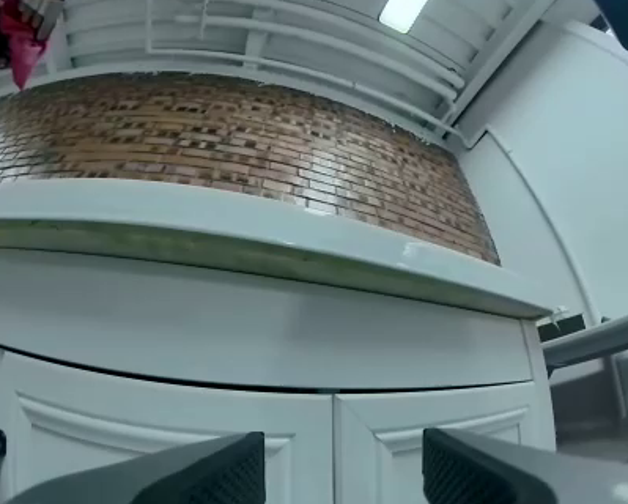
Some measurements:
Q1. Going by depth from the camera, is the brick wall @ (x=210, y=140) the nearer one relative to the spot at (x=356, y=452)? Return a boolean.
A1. false

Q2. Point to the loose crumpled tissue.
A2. no loose crumpled tissue in view

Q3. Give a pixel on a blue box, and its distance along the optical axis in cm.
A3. not in view

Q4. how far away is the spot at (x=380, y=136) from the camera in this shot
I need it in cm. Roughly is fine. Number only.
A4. 147

